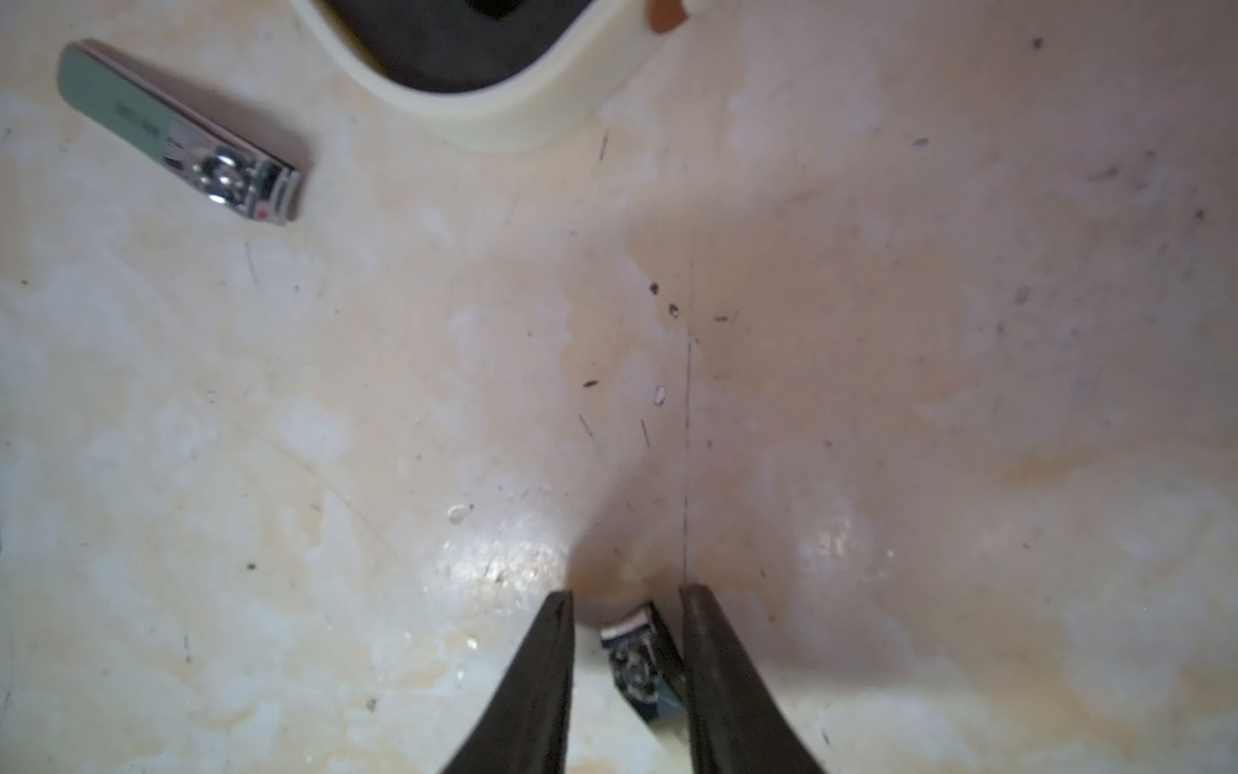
camera-nearest of the cream case and the small clipper: The cream case.
the small clipper physical width: 16 mm.
measured depth of the worktop: 85 mm.
